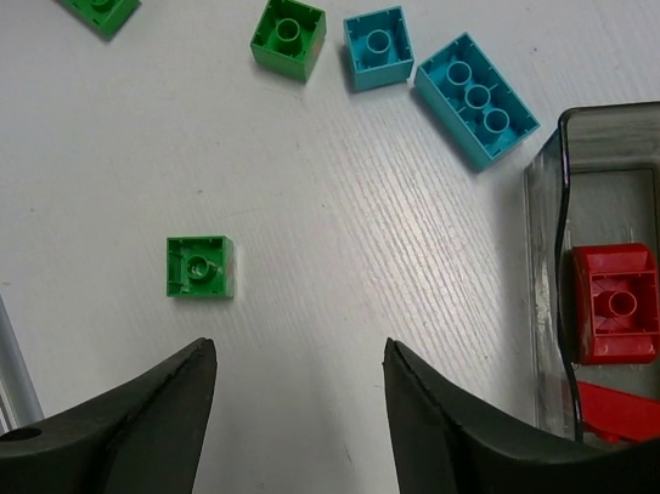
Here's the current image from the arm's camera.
Which is the farther of the small green brick at x=201, y=261 and the cyan lego at x=460, y=84 from the gripper's fingertips? The cyan lego
What horizontal direction, left or right, takes the green lego at x=287, y=41 to the cyan lego at x=460, y=84 in this picture? Right
To get the green lego at x=287, y=41 to the small green brick at x=201, y=261, which way does it have to go in the frame: down or up? Down
